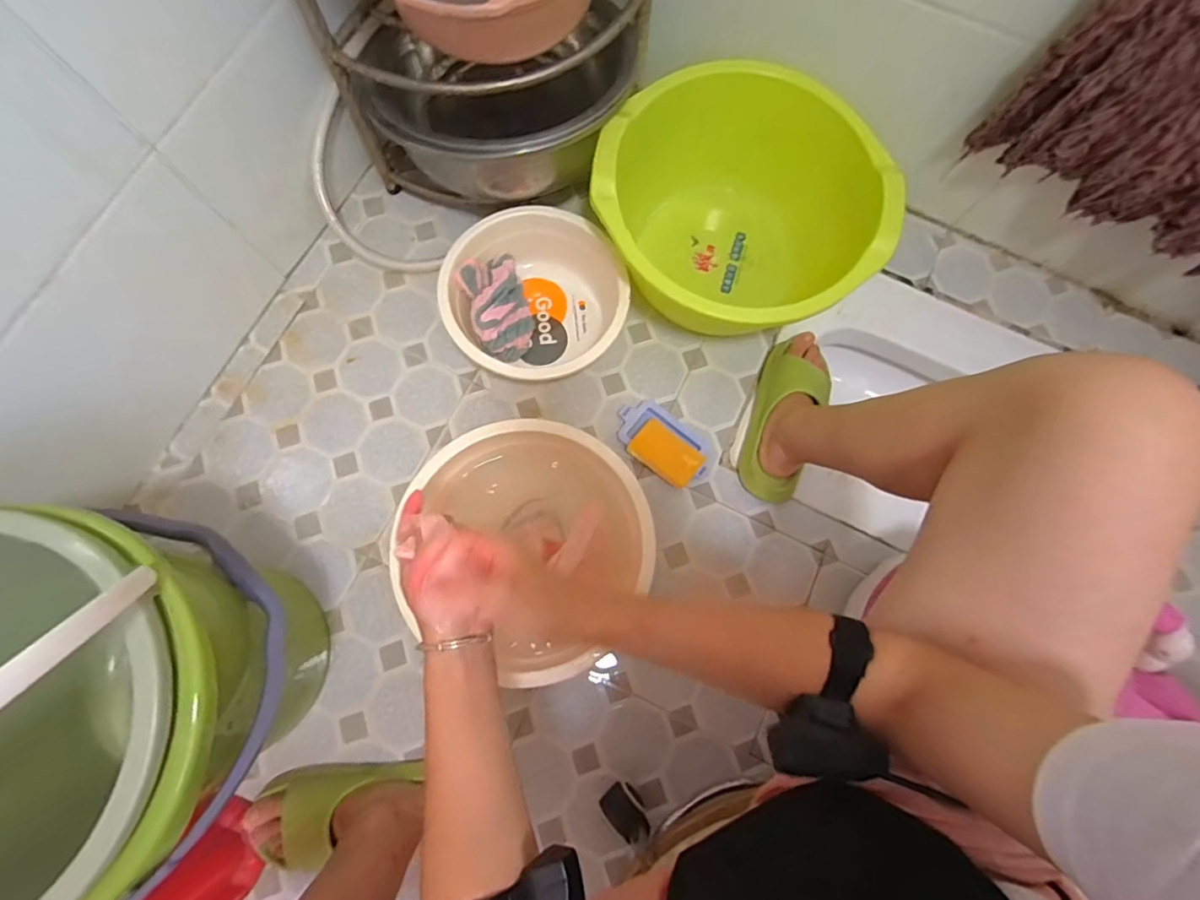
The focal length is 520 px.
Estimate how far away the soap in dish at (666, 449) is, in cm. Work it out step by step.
Endpoints: (619, 412), (706, 474)
Physical span ≈ 16.0 cm
Span in pixels = √((706 - 619)² + (474 - 412)²) = 107 px
Depth = focal length × physical span / span in pixels = 520 × 16.0 / 107 = 77.8 cm
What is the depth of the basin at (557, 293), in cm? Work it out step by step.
Endpoints: (437, 293), (631, 293)
Physical span ≈ 29.0 cm
Span in pixels = 631 - 437 = 194 px
Depth = focal length × physical span / span in pixels = 520 × 29.0 / 194 = 77.7 cm
